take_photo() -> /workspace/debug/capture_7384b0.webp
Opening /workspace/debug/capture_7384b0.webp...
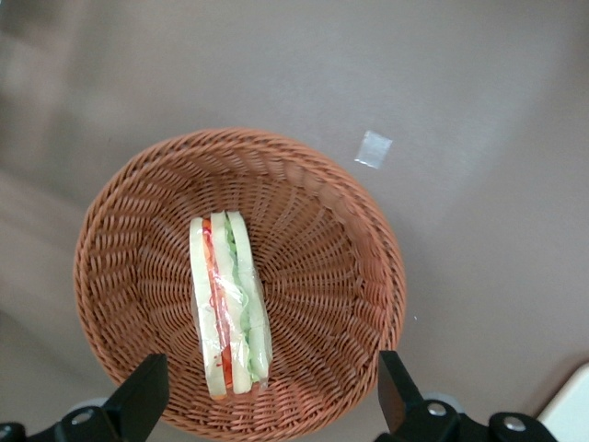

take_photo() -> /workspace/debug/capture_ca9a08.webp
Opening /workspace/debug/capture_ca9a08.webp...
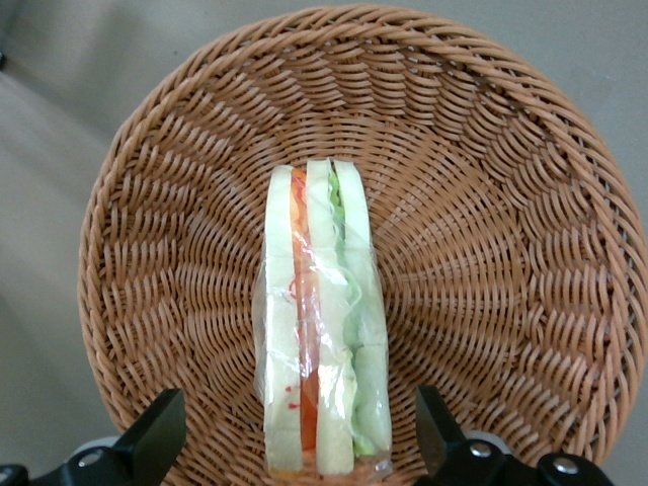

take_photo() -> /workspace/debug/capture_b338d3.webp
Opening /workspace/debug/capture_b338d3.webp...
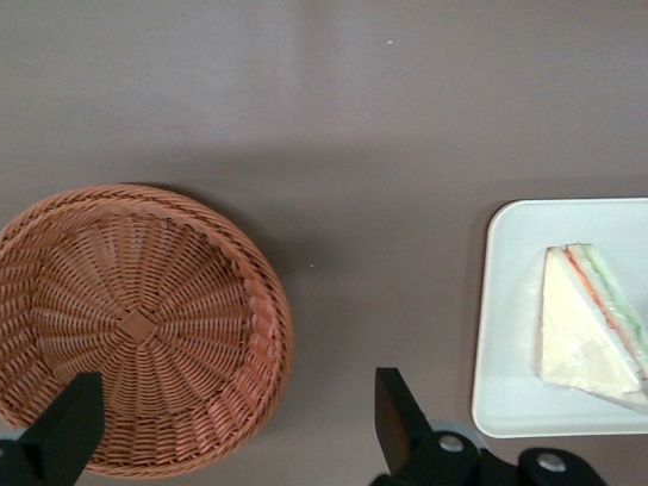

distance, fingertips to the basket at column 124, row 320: 13.1 inches
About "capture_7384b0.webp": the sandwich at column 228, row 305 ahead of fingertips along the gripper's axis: 4.3 inches
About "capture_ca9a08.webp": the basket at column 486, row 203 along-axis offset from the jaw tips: 2.8 inches
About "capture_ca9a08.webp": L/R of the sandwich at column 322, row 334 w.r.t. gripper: Right
